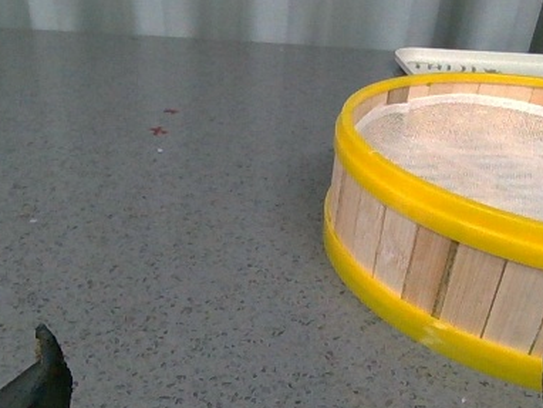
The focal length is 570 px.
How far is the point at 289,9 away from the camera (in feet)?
2.395

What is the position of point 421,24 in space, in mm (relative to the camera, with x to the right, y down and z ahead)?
(187, -222, 735)

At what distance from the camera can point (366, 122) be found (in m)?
0.327

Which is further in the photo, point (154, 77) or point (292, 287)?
point (154, 77)

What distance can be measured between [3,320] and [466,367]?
19.3 cm

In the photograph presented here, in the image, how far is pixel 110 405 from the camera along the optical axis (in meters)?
0.195

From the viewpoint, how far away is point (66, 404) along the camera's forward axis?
0.305ft

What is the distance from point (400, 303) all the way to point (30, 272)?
0.172 m

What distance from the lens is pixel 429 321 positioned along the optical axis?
23.1 cm

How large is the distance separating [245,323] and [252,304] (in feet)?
0.045

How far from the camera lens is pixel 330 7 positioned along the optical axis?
0.738 m

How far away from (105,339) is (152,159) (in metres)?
0.187

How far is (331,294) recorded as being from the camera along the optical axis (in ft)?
0.870

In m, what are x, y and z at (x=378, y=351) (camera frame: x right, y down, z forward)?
(0.044, 0.061, 0.232)

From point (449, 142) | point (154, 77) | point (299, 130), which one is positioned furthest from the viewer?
point (154, 77)

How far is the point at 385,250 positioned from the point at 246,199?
125 mm

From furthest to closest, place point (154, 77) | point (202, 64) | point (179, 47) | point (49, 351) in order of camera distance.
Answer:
point (179, 47)
point (202, 64)
point (154, 77)
point (49, 351)

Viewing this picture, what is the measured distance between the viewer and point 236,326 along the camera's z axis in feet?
0.787

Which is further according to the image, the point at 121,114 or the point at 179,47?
the point at 179,47

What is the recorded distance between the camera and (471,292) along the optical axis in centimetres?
21.7

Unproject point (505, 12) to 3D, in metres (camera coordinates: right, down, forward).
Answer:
(0.282, -0.230, 0.713)

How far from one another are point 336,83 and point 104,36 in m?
0.324

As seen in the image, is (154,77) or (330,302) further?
(154,77)
